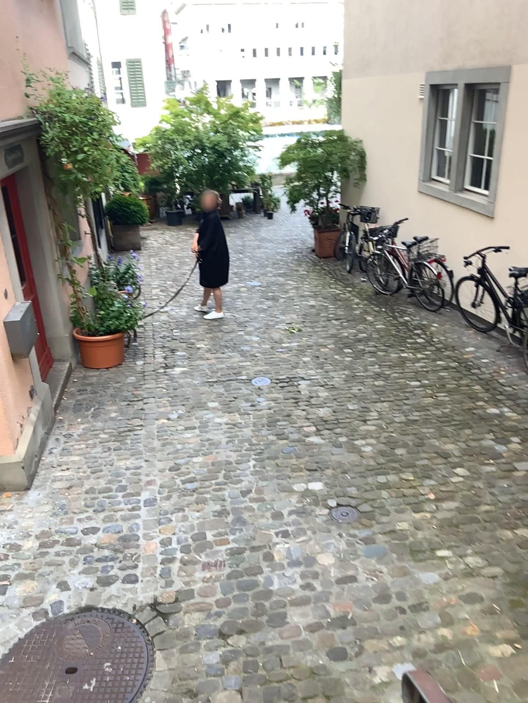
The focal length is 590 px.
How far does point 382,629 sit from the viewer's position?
9.06 feet

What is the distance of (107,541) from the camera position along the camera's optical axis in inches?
135

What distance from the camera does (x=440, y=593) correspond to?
2961 millimetres

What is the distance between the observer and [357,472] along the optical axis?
4027 millimetres

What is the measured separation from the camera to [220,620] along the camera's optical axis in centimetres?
288

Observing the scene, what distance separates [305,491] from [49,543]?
1589 mm

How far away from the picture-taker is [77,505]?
375 centimetres

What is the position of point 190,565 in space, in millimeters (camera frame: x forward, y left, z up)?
(3232, 403, -1224)

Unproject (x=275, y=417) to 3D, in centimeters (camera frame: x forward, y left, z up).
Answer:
(483, -10, -61)

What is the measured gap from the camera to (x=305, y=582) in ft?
10.1

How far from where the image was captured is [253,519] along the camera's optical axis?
358 cm

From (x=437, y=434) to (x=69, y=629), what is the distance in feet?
9.48

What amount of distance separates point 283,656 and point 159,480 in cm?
163

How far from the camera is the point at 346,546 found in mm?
3324

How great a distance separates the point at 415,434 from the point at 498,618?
181cm

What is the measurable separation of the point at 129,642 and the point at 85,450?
1849mm

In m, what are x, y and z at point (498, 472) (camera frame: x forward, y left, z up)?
(3.95, -1.58, -0.87)
